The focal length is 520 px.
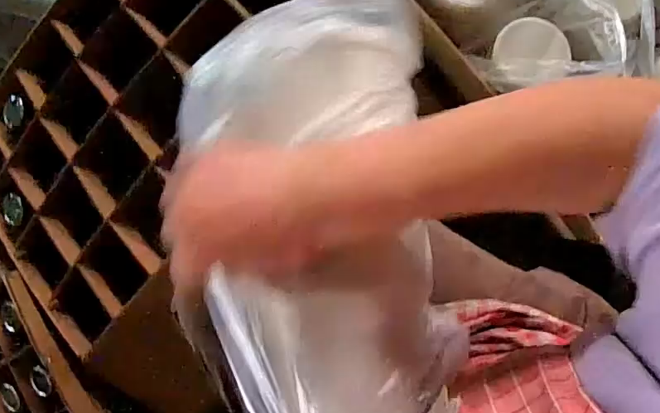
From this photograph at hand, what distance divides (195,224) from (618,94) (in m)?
0.240

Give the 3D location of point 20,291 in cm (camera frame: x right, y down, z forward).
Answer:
(-51.3, 14.0, 72.7)

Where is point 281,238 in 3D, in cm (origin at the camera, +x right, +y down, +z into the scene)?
(-2.5, 1.6, 26.6)

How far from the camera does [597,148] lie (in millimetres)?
239

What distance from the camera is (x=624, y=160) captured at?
0.788 feet

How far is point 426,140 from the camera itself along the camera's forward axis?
24.3 cm

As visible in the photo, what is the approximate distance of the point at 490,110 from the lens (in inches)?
9.52

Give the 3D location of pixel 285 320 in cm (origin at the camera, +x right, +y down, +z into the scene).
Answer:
(-2.7, 6.8, 30.1)

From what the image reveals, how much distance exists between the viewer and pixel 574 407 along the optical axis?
21.6 centimetres

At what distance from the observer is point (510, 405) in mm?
257

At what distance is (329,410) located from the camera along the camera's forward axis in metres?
0.295

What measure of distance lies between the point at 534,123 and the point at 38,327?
31.49 inches

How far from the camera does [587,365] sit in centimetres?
23.9

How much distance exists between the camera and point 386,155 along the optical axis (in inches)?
9.62
